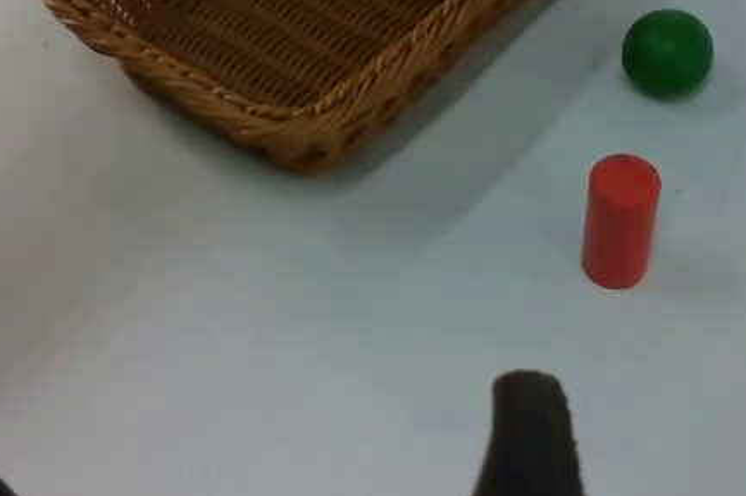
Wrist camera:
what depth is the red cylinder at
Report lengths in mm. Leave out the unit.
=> 423
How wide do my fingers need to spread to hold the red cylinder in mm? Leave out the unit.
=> 28
